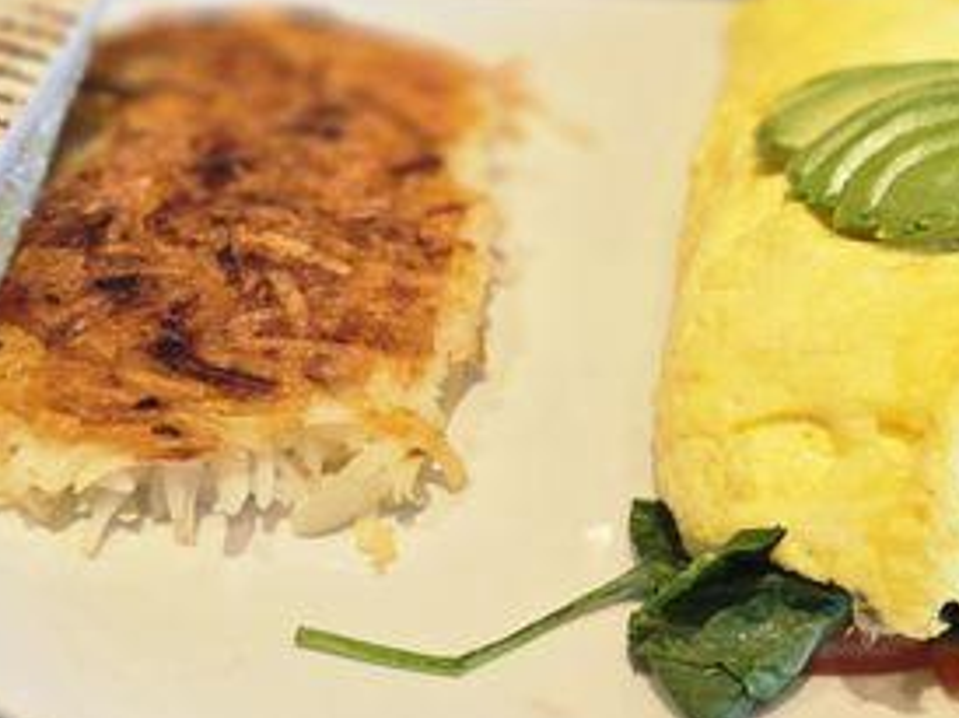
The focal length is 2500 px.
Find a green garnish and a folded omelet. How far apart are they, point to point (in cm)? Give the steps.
Green garnish: at (673, 628), depth ~ 41.1 cm
Folded omelet: at (936, 337), depth ~ 40.8 cm
Difference across the image ~ 6.4 cm
Depth difference = 41.1 - 40.8 = 0.3 cm
Total distance = sqrt(difference across the image**2 + depth difference**2) = sqrt(6.4**2 + 0.3**2) = 6.4 cm
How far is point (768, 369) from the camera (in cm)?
42.1
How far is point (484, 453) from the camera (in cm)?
45.8
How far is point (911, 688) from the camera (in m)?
0.408
